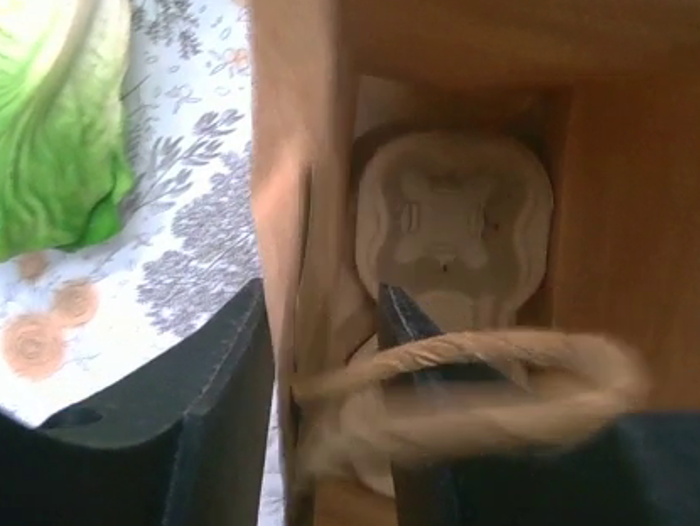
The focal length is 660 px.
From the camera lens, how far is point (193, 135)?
16.43 inches

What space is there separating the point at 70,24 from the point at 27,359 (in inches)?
8.74

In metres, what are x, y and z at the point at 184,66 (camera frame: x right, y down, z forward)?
(-0.106, -0.126, 0.412)

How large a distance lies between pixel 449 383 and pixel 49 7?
33.6 centimetres

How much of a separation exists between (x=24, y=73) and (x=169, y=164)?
111 millimetres

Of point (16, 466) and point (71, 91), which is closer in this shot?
point (16, 466)

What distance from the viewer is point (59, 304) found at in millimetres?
428

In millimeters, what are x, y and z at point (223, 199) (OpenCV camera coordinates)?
(-81, -41, 422)

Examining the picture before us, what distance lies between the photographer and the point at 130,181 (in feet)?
1.23

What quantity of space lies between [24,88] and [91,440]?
1.127ft

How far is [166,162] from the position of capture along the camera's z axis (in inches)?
16.50

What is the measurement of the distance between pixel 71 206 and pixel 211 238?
0.302 feet

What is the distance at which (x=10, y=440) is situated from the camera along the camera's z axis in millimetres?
33

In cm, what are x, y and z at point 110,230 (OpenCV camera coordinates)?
(-14.1, -1.9, 38.4)

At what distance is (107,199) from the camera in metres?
0.38

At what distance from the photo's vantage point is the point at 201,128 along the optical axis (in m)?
0.42

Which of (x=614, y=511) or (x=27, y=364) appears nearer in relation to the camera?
(x=614, y=511)

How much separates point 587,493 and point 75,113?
36.7 centimetres

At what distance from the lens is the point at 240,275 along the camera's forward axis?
42.8 cm

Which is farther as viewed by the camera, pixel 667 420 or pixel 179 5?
pixel 179 5

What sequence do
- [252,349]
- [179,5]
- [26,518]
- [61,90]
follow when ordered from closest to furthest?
[26,518]
[252,349]
[61,90]
[179,5]

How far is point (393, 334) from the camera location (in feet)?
0.36

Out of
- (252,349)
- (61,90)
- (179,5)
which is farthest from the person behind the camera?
(179,5)
